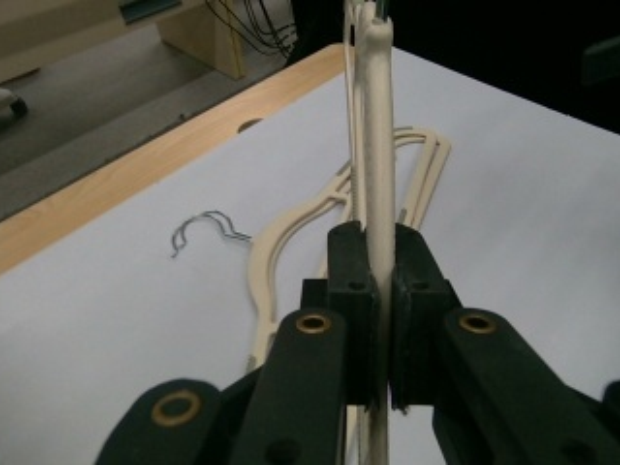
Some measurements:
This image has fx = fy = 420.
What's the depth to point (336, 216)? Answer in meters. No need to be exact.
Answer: 0.41
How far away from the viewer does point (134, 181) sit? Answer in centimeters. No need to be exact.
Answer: 49
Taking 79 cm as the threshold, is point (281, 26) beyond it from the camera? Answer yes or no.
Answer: yes
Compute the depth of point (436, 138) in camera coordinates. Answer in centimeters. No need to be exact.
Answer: 46
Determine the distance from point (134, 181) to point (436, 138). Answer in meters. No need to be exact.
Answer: 0.34
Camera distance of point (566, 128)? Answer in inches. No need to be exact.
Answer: 18
